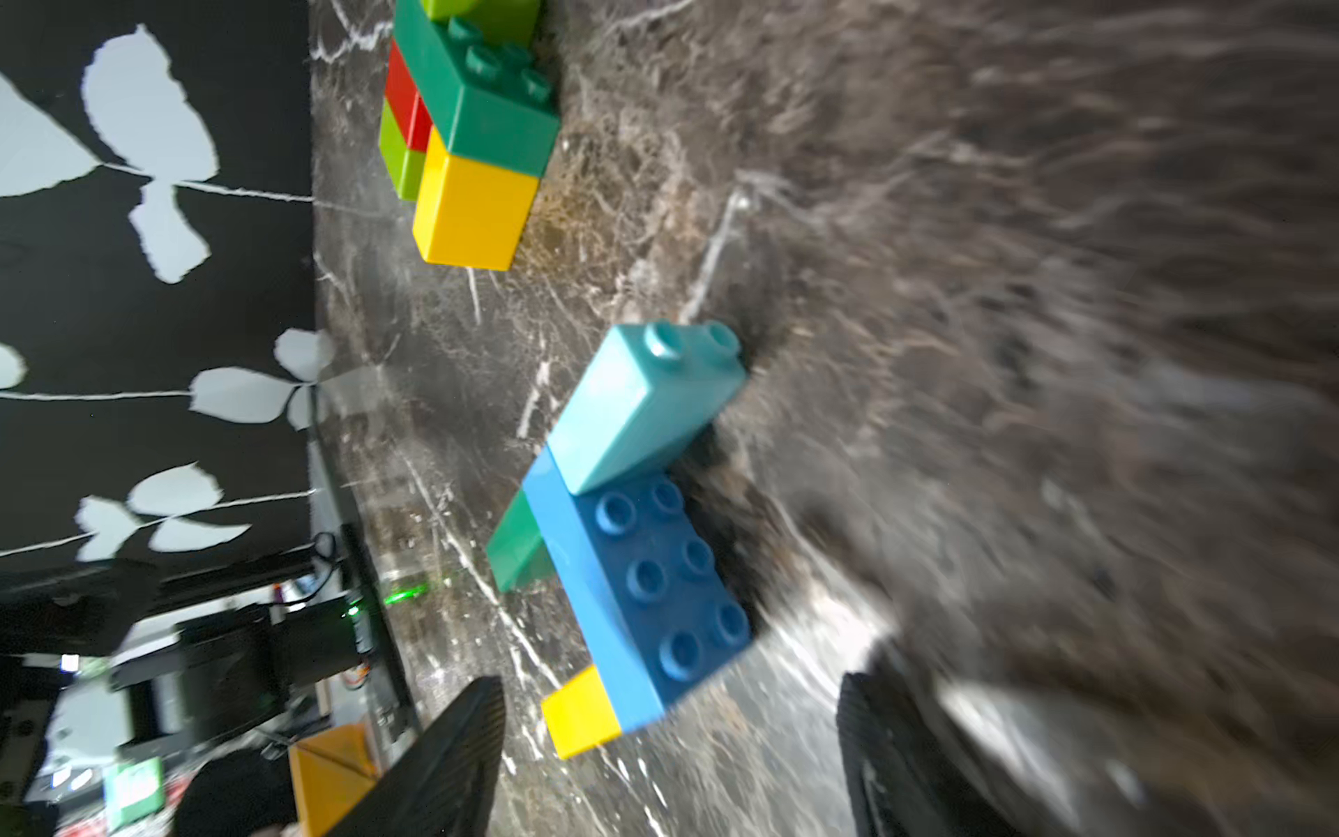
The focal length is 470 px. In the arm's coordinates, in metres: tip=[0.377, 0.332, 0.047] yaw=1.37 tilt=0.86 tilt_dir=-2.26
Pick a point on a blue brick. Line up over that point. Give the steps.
Blue brick: at (662, 623)
Where the gripper would land: (681, 687)
Gap right in the picture ≈ -0.009 m
Gap up in the picture ≈ 0.008 m
Picture right, in the arm's axes = (cos(yaw), sin(yaw)) = (cos(1.37), sin(1.37)) = (0.199, 0.980)
Picture up, in the arm's axes = (-sin(yaw), cos(yaw)) = (-0.980, 0.199)
Move = gap right · picture right + gap up · picture up = -0.009 · (0.199, 0.980) + 0.008 · (-0.980, 0.199) = (-0.010, -0.007) m
Goal = tip + move = (0.377, 0.332) + (-0.010, -0.007) = (0.367, 0.325) m
Distance to move = √((-0.010)² + (-0.007)²) = 0.012 m
Lined up before moving (within 0.02 m)? 0.012 < 0.02, so yes
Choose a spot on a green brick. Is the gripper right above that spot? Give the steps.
Green brick: at (485, 94)
Where the gripper would land: (681, 687)
Gap right in the picture ≈ -0.073 m
Gap up in the picture ≈ 0.134 m
Picture right, in the arm's axes = (cos(yaw), sin(yaw)) = (cos(1.37), sin(1.37)) = (0.199, 0.980)
Picture up, in the arm's axes = (-sin(yaw), cos(yaw)) = (-0.980, 0.199)
Move = gap right · picture right + gap up · picture up = -0.073 · (0.199, 0.980) + 0.134 · (-0.980, 0.199) = (-0.146, -0.045) m
Goal = tip + move = (0.377, 0.332) + (-0.146, -0.045) = (0.231, 0.287) m
Distance to move = √((-0.146)² + (-0.045)²) = 0.153 m
Lined up (within 0.02 m)? 0.153 ≥ 0.02, so no
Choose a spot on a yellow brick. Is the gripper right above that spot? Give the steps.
Yellow brick: at (476, 199)
Where the gripper would land: (681, 687)
Gap right in the picture ≈ -0.096 m
Gap up in the picture ≈ 0.114 m
Picture right, in the arm's axes = (cos(yaw), sin(yaw)) = (cos(1.37), sin(1.37)) = (0.199, 0.980)
Picture up, in the arm's axes = (-sin(yaw), cos(yaw)) = (-0.980, 0.199)
Move = gap right · picture right + gap up · picture up = -0.096 · (0.199, 0.980) + 0.114 · (-0.980, 0.199) = (-0.131, -0.071) m
Goal = tip + move = (0.377, 0.332) + (-0.131, -0.071) = (0.246, 0.261) m
Distance to move = √((-0.131)² + (-0.071)²) = 0.149 m
Lined up (within 0.02 m)? 0.149 ≥ 0.02, so no
